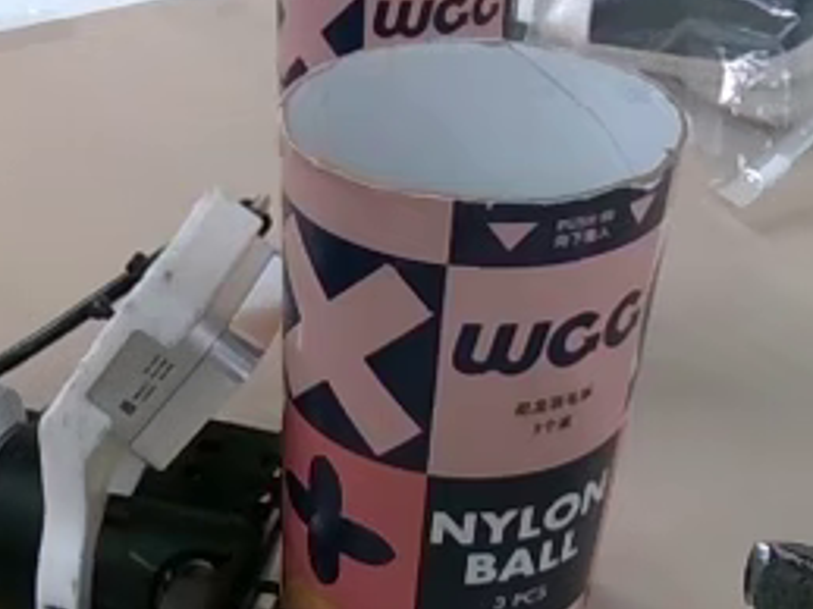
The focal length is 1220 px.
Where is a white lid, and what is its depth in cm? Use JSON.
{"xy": [469, 120], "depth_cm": 20.2}
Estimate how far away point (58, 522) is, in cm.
26.0
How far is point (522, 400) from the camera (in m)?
0.21
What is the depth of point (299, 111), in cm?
20.8
